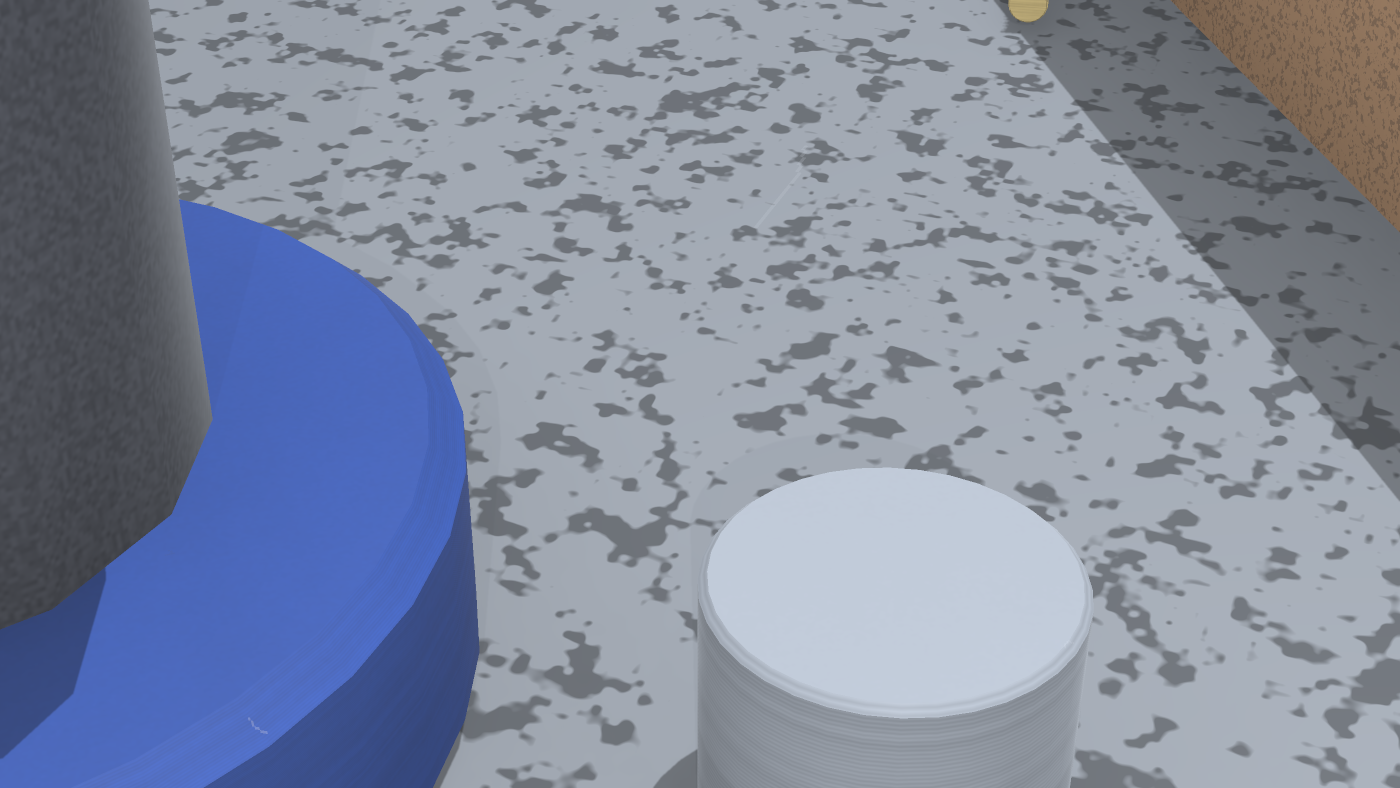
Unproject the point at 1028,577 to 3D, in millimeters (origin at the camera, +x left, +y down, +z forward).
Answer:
(-34, 19, 218)

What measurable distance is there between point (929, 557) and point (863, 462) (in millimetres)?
76

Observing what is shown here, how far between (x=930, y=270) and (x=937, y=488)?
0.377 feet

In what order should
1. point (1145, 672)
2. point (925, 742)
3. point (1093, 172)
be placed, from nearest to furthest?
point (925, 742) → point (1145, 672) → point (1093, 172)

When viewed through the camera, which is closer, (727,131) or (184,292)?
(184,292)

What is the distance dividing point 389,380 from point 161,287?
3.6 cm

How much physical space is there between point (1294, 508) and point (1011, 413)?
0.043m

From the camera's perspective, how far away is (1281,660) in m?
0.261

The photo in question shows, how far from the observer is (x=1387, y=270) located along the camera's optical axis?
341 millimetres

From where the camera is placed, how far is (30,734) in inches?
7.82

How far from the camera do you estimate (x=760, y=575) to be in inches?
8.59

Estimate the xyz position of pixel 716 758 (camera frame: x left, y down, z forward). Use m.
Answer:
(-0.002, 0.038, 0.220)

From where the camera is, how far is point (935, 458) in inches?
11.70

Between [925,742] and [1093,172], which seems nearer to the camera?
[925,742]

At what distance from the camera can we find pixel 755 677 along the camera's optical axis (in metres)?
0.207

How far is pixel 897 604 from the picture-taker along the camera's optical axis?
0.703ft

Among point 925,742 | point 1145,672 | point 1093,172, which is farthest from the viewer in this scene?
point 1093,172

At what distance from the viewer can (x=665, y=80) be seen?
0.401 m

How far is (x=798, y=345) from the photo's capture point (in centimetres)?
32.2

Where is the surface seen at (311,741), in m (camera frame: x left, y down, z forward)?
(0.039, 0.035, 0.209)

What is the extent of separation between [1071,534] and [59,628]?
0.135m

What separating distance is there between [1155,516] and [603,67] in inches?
6.50
